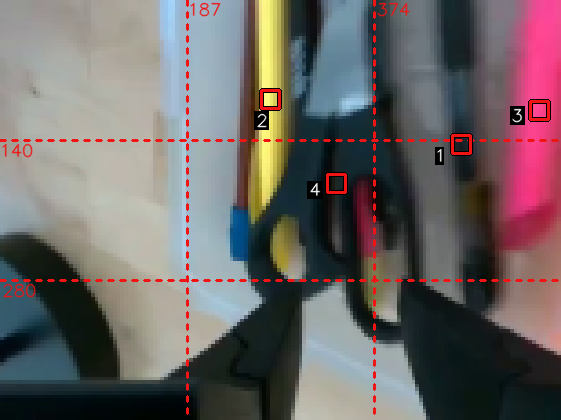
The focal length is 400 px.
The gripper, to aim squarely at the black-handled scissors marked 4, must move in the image up.
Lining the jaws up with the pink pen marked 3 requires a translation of 5 cm to the right and 5 cm up.
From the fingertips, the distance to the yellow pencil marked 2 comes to 7 cm.
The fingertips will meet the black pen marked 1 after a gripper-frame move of 3 cm to the right, 4 cm up and 2 cm forward.
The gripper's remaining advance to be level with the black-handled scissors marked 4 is 2 cm.
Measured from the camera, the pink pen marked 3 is 11 cm away.
